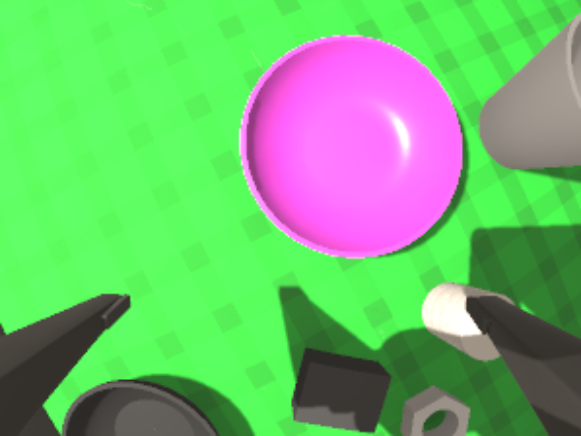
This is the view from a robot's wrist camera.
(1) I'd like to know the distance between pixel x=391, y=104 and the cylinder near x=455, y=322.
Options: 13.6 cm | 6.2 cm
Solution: 13.6 cm
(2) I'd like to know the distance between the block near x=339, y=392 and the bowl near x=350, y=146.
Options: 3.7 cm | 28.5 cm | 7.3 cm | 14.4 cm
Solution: 14.4 cm
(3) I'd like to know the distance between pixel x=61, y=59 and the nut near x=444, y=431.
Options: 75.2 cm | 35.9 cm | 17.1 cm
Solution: 35.9 cm
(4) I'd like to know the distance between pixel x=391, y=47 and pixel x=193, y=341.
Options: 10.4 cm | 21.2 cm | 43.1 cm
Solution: 21.2 cm
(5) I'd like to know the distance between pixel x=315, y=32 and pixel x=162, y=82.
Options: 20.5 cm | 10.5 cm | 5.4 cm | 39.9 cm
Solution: 10.5 cm
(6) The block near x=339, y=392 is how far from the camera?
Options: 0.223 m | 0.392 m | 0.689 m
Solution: 0.223 m
